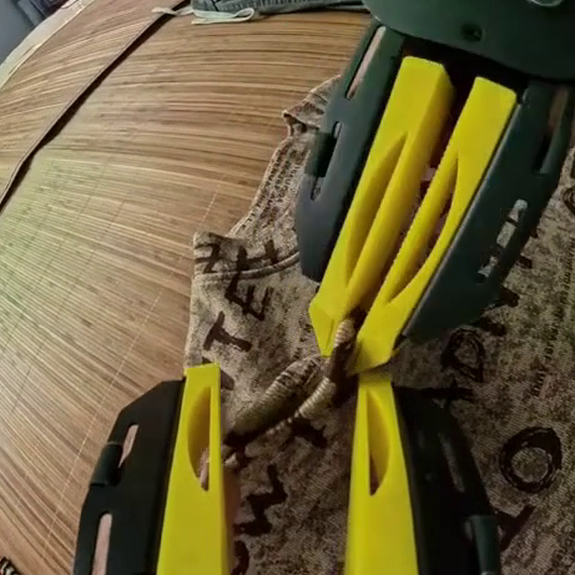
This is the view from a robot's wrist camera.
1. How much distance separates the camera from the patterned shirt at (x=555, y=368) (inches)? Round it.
The camera is 8 in from the patterned shirt at (x=555, y=368).
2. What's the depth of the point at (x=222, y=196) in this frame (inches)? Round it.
15 in from the camera.
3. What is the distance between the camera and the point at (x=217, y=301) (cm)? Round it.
It's roughly 29 cm from the lens.
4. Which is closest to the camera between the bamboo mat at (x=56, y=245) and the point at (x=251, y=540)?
I'd say the point at (x=251, y=540).
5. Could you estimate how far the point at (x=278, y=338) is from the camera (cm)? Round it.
About 27 cm from the camera.
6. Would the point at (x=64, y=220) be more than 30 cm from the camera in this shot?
Yes
